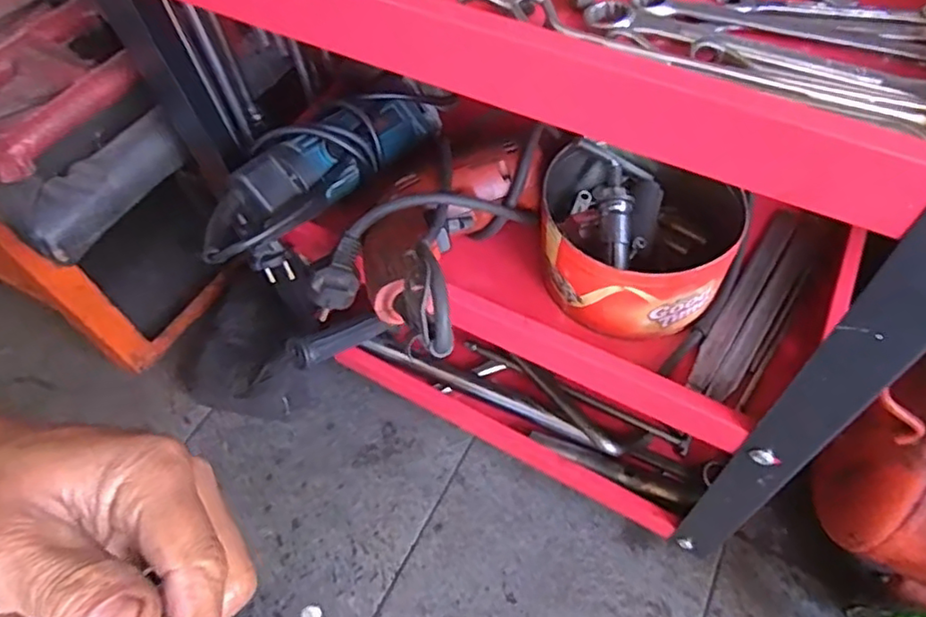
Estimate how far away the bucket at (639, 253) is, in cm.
49.3
